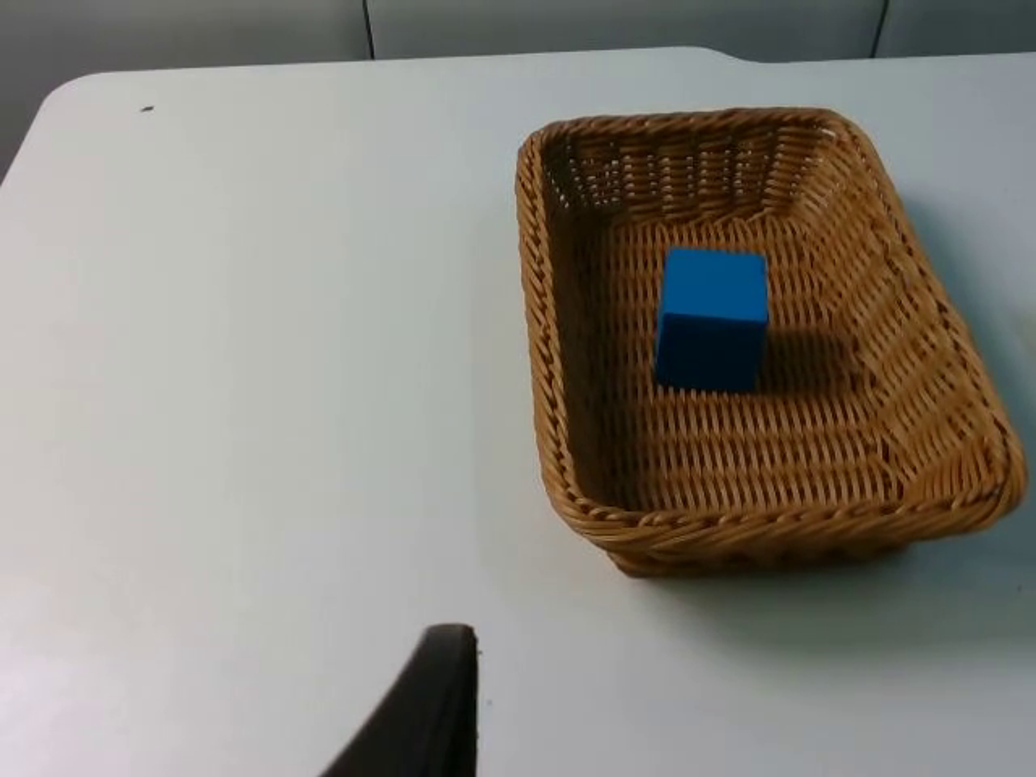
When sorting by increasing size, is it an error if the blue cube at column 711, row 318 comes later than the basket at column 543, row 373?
yes
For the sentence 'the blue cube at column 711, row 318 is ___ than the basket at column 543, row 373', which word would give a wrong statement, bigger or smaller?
bigger
